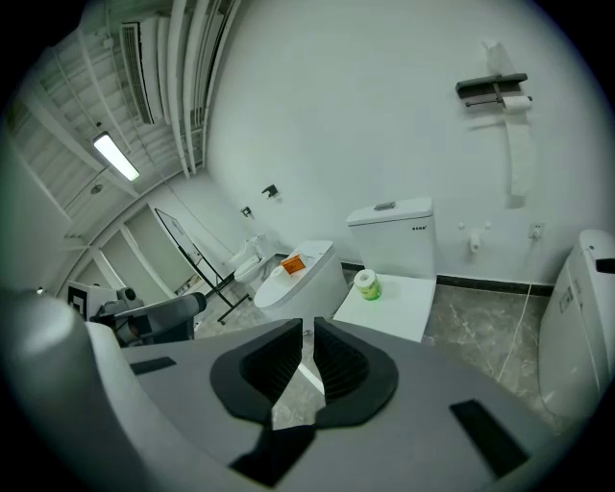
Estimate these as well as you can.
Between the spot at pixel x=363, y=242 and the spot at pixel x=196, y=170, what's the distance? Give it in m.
4.05
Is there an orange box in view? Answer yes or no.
yes
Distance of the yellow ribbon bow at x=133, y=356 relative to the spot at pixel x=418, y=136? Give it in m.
not in frame
